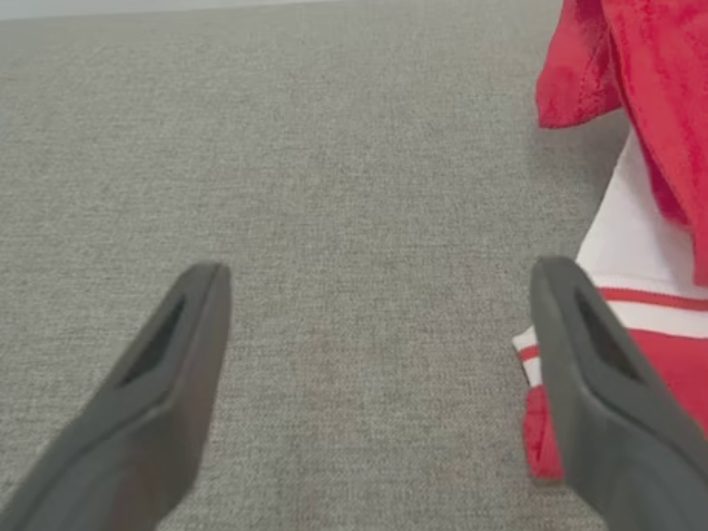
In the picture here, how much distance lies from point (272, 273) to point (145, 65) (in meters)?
0.154

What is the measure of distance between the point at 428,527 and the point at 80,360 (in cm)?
10.0

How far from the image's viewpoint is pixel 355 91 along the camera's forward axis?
29.5 cm

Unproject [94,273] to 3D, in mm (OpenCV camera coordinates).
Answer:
(-74, 3, 226)

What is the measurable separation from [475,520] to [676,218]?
3.23 inches

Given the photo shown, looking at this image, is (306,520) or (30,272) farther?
(30,272)

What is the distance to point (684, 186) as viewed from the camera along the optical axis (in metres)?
0.170

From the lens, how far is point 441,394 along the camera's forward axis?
0.605ft

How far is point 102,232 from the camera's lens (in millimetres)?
242

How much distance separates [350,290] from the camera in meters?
0.214

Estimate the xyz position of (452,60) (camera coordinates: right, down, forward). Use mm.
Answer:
(41, -84, 313)

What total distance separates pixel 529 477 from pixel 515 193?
103mm

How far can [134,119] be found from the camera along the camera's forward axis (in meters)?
0.296

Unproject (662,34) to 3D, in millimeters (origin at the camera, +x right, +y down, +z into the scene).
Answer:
(83, -62, 201)

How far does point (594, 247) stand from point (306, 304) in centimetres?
7.8

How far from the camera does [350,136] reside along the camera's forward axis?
0.272 metres

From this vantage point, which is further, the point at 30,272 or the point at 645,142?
the point at 30,272

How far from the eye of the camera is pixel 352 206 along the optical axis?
0.243 metres

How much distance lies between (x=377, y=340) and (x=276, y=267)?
0.041m

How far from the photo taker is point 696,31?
0.646ft
